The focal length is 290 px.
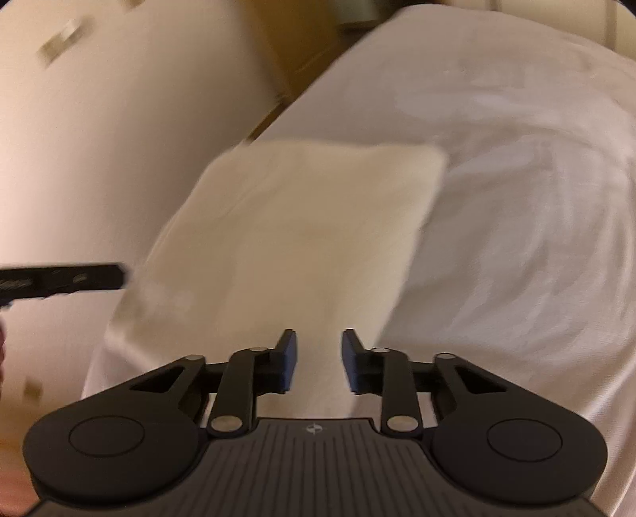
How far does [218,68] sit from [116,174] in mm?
658

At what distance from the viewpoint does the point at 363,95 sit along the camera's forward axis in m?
0.421

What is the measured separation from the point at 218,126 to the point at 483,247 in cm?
128.3

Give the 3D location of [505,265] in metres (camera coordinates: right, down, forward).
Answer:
(0.180, -0.005, 0.243)

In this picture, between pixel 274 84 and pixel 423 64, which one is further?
pixel 274 84

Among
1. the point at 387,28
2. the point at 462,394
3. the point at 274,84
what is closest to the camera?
the point at 462,394

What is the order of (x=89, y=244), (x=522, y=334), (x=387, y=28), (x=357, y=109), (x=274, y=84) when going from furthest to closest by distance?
1. (x=274, y=84)
2. (x=89, y=244)
3. (x=387, y=28)
4. (x=357, y=109)
5. (x=522, y=334)

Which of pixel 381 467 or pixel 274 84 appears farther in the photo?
pixel 274 84

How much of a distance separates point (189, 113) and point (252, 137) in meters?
0.403

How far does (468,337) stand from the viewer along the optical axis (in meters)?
0.229

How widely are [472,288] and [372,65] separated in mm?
473

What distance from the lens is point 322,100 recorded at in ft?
1.486

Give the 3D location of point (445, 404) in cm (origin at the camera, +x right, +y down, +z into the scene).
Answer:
(3.6, 3.6, 7.0)

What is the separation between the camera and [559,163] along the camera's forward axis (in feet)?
0.833

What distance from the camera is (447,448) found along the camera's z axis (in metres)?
0.048

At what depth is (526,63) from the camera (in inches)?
14.30

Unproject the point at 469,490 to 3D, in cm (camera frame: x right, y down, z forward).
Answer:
(2.7, 3.8, 3.6)

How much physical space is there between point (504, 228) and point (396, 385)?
260mm

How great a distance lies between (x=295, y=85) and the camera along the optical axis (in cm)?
139.2

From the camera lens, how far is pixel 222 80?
111.1cm

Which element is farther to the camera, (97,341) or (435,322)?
(97,341)

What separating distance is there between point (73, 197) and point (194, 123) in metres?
0.596

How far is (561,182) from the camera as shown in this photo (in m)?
0.247
